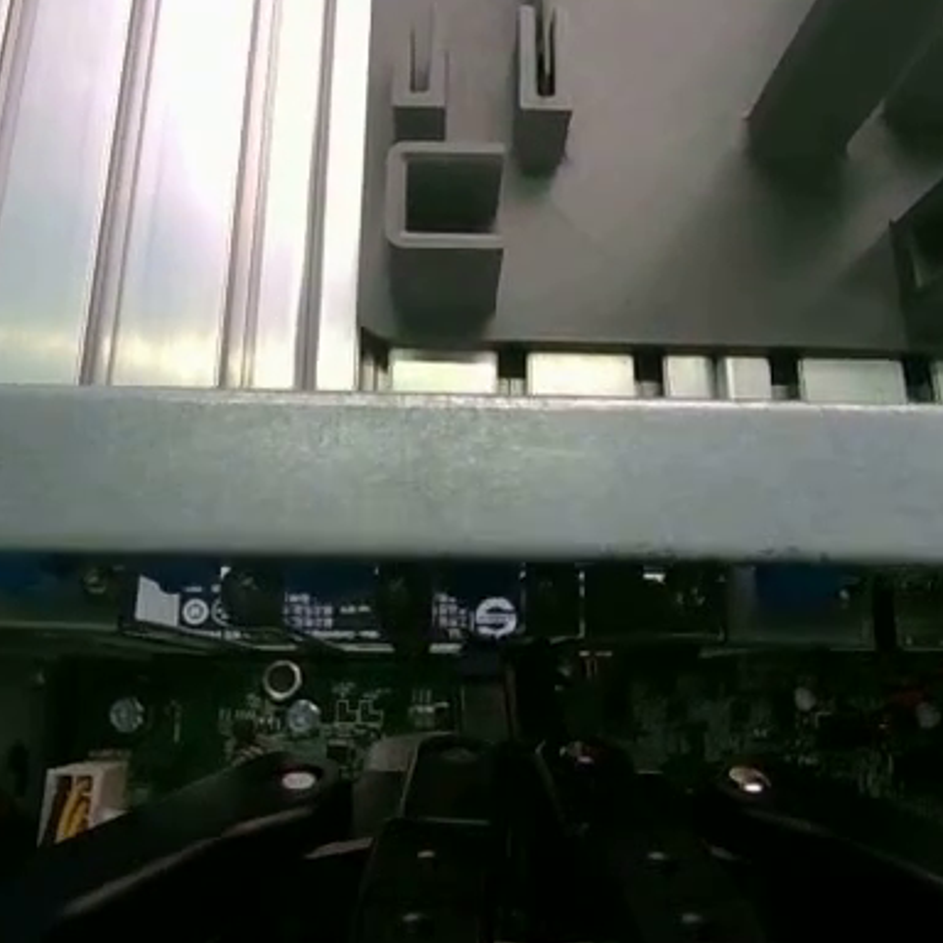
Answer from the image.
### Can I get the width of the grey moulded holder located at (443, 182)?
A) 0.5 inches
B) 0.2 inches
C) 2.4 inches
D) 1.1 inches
D)

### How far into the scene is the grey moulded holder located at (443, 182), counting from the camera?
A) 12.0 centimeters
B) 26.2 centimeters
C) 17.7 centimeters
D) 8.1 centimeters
B)

